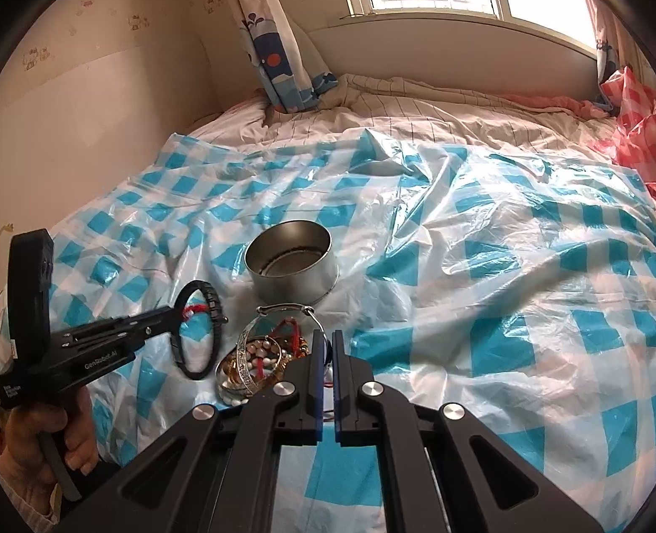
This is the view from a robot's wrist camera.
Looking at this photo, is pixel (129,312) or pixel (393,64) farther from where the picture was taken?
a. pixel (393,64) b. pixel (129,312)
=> a
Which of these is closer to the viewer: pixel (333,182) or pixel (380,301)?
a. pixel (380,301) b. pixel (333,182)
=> a
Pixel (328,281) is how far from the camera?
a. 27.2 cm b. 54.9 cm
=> a
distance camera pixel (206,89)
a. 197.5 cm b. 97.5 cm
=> b
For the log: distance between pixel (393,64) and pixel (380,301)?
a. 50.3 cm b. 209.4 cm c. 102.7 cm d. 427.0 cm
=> c
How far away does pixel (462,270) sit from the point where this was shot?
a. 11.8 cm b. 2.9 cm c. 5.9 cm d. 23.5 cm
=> d
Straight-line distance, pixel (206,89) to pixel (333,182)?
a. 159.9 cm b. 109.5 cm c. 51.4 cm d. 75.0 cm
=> b
